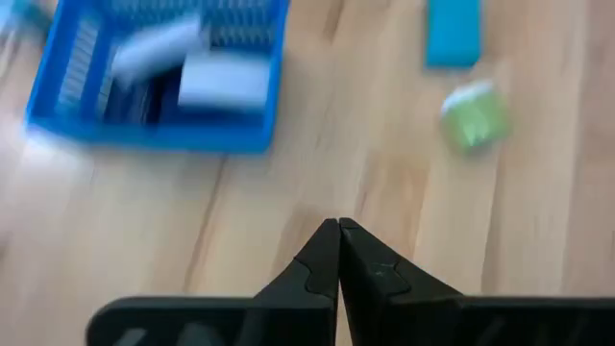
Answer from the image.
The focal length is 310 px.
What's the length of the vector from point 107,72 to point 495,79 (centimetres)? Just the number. 28.5
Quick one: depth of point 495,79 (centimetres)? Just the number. 22.2
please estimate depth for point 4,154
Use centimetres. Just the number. 24.5
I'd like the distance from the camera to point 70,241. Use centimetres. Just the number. 22.4
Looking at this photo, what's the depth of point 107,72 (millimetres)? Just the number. 230
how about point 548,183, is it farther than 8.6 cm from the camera Yep.
